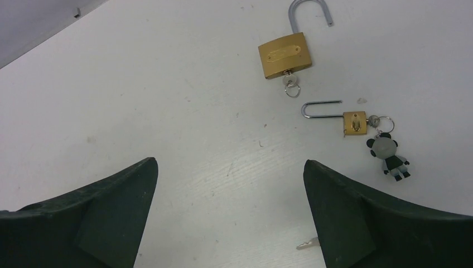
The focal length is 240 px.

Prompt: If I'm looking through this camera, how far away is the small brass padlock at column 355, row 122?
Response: 0.309 metres

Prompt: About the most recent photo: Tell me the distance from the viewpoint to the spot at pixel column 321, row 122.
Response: 0.330 metres

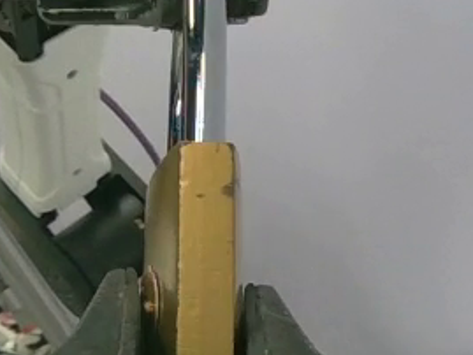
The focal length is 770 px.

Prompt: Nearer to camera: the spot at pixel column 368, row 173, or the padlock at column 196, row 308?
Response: the padlock at column 196, row 308

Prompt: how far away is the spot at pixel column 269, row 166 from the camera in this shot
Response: 0.792 metres

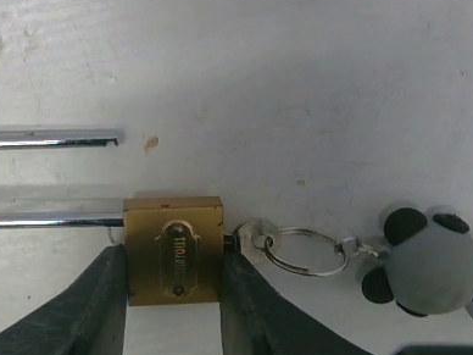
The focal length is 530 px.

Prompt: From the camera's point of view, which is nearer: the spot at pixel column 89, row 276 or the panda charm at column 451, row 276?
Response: the spot at pixel column 89, row 276

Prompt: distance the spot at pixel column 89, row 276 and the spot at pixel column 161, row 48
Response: 0.059 metres

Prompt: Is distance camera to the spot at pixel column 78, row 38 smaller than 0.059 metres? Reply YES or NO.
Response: NO

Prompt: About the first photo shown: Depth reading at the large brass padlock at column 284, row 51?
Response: 0.344 metres

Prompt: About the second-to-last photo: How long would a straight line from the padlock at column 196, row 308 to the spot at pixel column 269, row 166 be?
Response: 0.682 metres

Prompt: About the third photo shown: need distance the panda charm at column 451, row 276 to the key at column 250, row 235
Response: 0.057 metres

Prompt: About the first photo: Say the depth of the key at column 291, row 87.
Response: 0.350 metres

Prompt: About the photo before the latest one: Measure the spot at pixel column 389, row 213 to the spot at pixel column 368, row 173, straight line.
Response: 0.048 metres

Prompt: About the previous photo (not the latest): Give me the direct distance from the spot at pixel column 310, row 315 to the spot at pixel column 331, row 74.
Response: 0.264 metres

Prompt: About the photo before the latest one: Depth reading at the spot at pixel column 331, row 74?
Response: 0.756 metres

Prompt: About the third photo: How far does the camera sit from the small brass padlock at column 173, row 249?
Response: 0.136 metres

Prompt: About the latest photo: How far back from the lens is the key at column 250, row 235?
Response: 0.153 metres

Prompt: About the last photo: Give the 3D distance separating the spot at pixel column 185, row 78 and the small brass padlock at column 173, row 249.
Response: 0.044 metres

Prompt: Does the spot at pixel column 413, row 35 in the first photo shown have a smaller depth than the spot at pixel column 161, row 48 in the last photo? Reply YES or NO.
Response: NO

